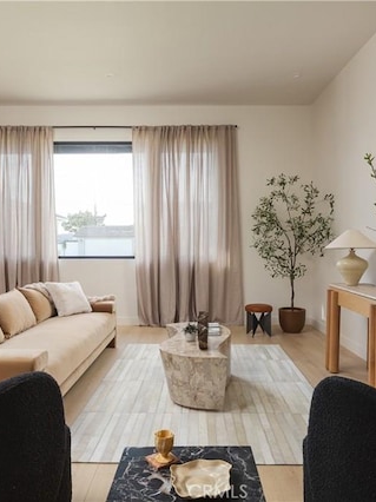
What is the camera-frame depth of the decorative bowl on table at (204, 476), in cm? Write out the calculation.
Edge pixels: (170, 479), (230, 477)
Actual size across the line of sight ~ 21.4 cm
Apparent size = sqrt((230 - 170)**2 + (479 - 477)**2) = 60 px
Focal length ~ 400 px
Depth = focal length * actual size / apparent size = 400 * 21.4 / 60 = 142.7 cm
